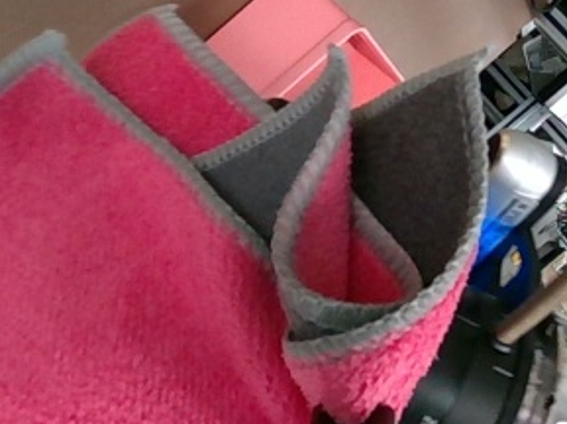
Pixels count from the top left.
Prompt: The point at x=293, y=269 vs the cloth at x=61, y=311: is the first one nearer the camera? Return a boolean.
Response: true

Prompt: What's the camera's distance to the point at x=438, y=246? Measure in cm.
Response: 17.7 cm

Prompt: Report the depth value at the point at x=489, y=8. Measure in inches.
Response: 45.8 in

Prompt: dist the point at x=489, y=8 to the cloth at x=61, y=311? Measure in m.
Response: 1.093 m

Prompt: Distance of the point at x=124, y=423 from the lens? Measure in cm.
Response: 18.8 cm

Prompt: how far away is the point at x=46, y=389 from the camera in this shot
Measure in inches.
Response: 7.6 in

